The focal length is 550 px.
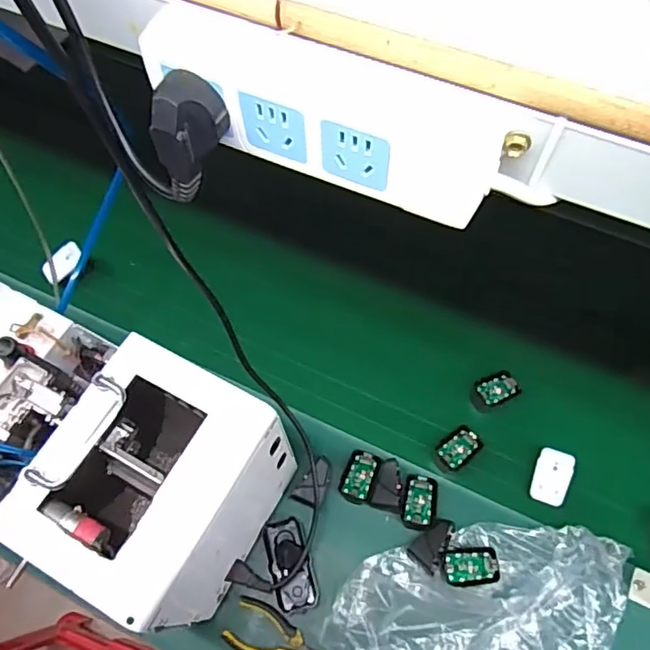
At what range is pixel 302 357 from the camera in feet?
2.68

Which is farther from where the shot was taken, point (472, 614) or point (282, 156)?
point (472, 614)

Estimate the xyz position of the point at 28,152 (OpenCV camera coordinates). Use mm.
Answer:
(-397, -231, 753)

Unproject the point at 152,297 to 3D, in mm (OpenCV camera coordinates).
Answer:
(-277, -43, 890)

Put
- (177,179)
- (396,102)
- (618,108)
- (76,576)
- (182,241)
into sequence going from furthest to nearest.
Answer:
(182,241), (76,576), (177,179), (396,102), (618,108)

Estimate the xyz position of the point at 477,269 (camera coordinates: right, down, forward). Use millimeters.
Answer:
(220, -80, 796)

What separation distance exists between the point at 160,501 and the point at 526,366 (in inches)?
21.81

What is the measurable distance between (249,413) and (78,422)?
0.503ft

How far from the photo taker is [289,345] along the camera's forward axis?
2.671 feet

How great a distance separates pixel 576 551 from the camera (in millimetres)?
629

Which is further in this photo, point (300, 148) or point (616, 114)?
point (300, 148)

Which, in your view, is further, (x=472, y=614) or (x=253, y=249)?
(x=253, y=249)

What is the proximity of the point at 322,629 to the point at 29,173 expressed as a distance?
2.324ft

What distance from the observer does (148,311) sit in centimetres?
89.4

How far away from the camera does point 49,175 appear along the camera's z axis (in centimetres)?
79.5

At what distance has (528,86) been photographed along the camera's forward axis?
22.4cm

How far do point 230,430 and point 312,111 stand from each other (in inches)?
12.76

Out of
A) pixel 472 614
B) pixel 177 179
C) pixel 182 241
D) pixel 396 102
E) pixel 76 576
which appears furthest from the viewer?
pixel 182 241

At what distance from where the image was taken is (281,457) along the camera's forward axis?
60.6 centimetres

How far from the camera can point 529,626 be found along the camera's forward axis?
0.64 meters

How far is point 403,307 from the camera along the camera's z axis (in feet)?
2.62

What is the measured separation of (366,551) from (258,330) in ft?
1.11

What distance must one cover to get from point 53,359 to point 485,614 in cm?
60.6
